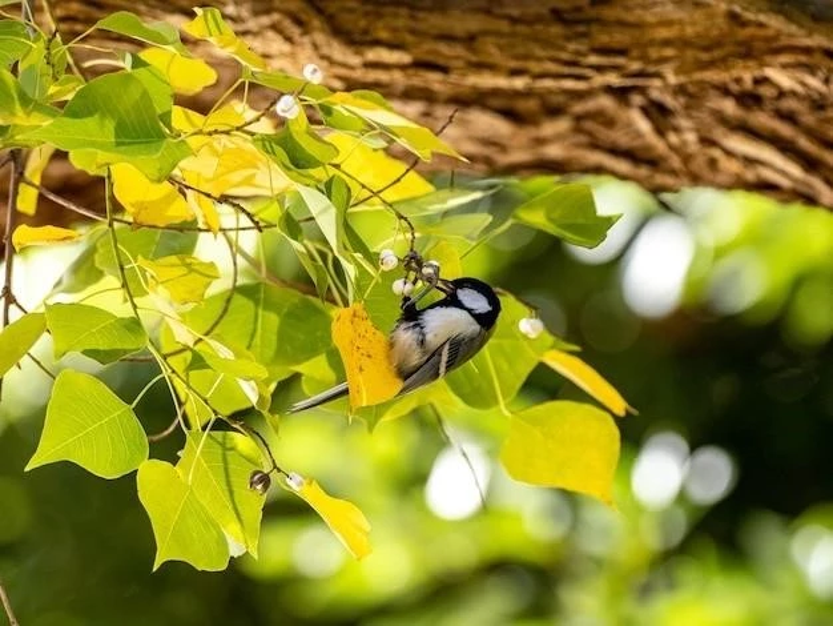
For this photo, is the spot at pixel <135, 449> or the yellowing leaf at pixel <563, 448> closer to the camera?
the spot at pixel <135, 449>
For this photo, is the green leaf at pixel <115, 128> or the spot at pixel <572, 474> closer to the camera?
the green leaf at pixel <115, 128>
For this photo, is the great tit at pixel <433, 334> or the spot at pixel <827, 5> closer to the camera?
the great tit at pixel <433, 334>
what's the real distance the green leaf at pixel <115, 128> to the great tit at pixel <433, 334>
about 19.6 cm
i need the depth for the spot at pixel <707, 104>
about 177.6 cm
